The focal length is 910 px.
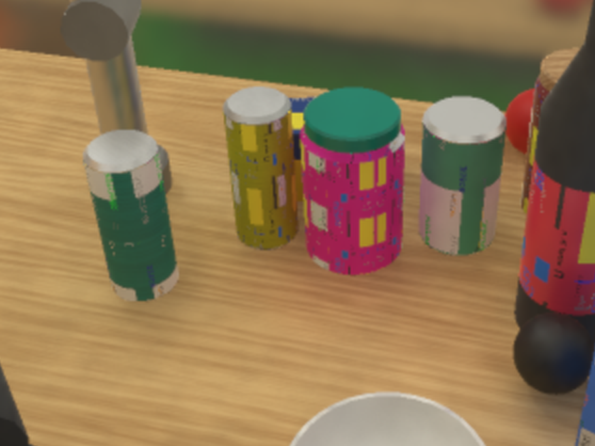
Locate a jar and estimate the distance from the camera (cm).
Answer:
(353, 179), 67.8 cm

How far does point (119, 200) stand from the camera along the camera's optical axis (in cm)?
66.7

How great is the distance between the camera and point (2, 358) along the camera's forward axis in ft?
2.293

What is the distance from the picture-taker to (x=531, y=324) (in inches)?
24.54

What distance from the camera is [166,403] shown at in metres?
0.656

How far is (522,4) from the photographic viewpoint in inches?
37.28

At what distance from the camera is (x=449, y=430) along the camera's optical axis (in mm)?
591

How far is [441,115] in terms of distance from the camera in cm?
70.4

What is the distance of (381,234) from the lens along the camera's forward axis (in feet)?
2.357

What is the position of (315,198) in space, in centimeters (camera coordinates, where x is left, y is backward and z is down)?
(-1.5, -70.7, -1.9)
